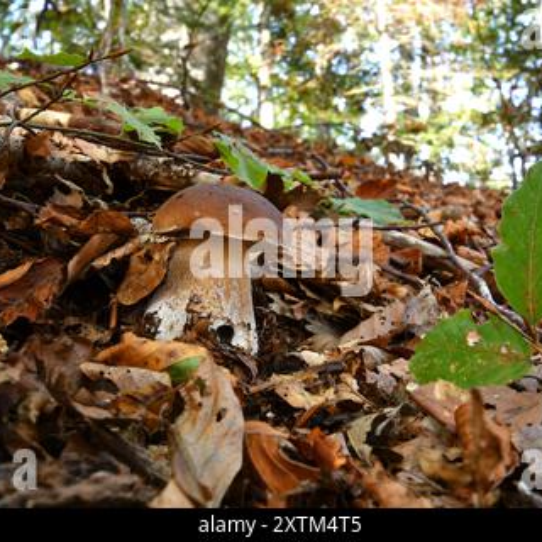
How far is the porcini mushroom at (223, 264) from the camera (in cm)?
36.8
